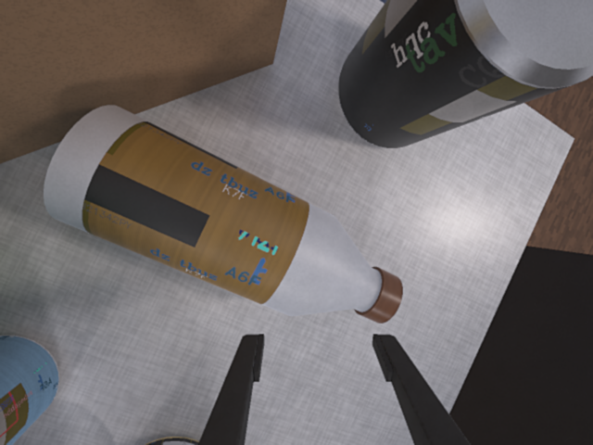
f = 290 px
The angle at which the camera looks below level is 79°.
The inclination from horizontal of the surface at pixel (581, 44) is 0°.
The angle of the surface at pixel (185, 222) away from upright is 82°.
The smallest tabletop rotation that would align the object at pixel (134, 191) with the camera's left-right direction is 26°.
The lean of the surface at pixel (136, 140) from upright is 52°.
